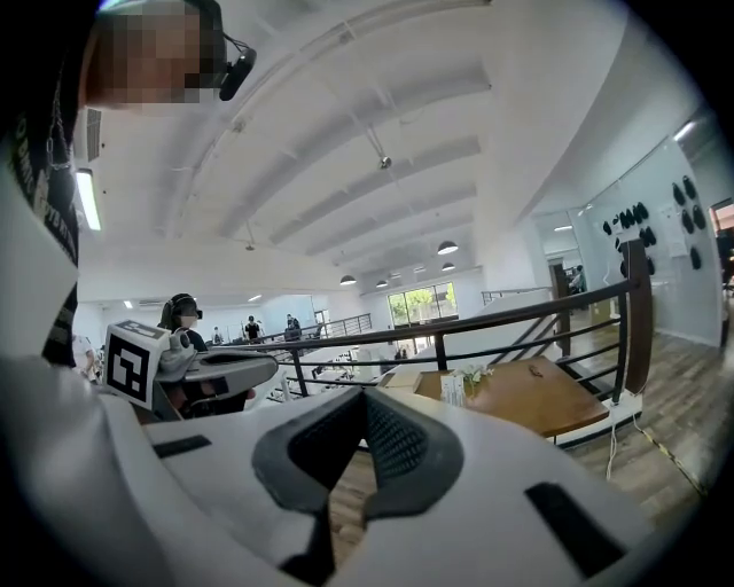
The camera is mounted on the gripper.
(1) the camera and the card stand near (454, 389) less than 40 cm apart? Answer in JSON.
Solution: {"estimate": false}
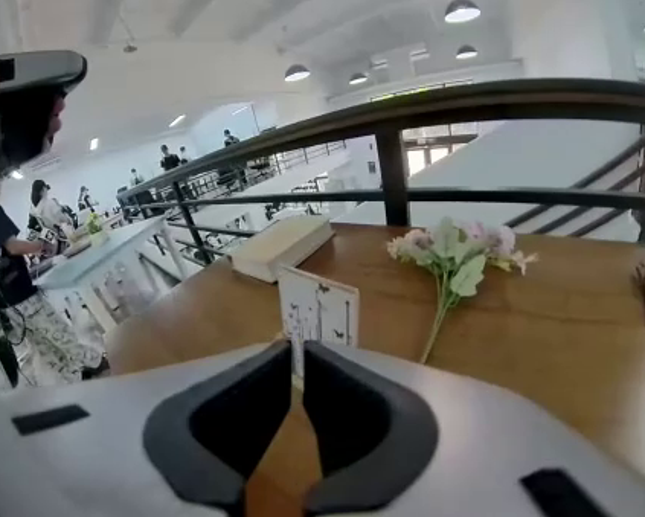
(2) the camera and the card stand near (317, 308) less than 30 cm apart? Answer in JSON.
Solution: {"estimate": true}
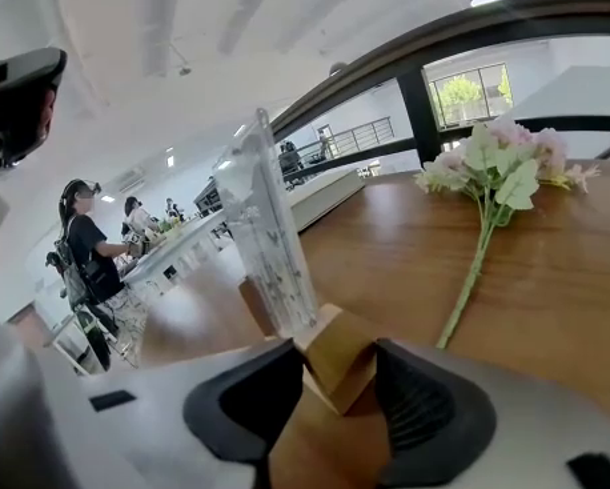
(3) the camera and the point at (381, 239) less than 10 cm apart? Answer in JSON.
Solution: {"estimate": false}
